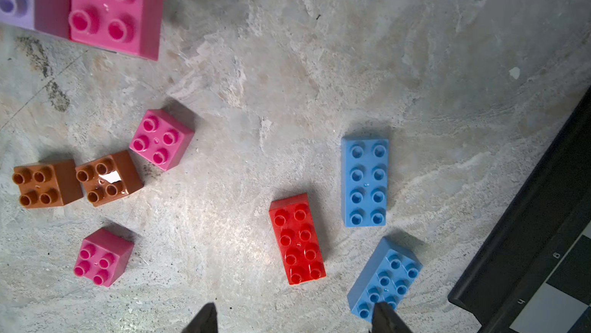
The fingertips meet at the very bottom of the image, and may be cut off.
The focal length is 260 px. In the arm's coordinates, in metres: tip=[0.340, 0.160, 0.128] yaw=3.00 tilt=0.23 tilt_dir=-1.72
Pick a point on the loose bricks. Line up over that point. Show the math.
Loose bricks: at (297, 239)
Spot straight below the gripper: (291, 206)
Gap right in the image ≈ 0.005 m
Gap up in the image ≈ -0.026 m
Image right, in the arm's axes = (cos(yaw), sin(yaw)) = (cos(3.00), sin(3.00)) = (-0.990, 0.141)
Image up, in the arm's axes = (-sin(yaw), cos(yaw)) = (-0.141, -0.990)
Move = gap right · image right + gap up · image up = 0.005 · (-0.990, 0.141) + (-0.026) · (-0.141, -0.990) = (-0.001, 0.026) m
New position = tip + move = (0.340, 0.160) + (-0.001, 0.026) = (0.339, 0.186) m
Length of the move = √((-0.001)² + 0.026²) = 0.026 m
Lined up to begin with (within 0.02 m)? 0.026 ≥ 0.02, so no
